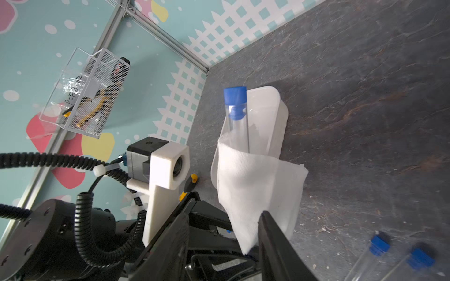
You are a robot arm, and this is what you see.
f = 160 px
From what you can see on screen, is the white tray at (268, 109) up or down from the blue cap at (378, 248)?
(A) down (B) up
B

In comparison to the white tray at (268, 109), how is the blue cap at (378, 248) placed relative to the camera: closer or farther?
(A) closer (B) farther
A

In this photo, with respect to the white tray at (268, 109), does the blue cap at (378, 248) appear left or right?
(A) right (B) left
A

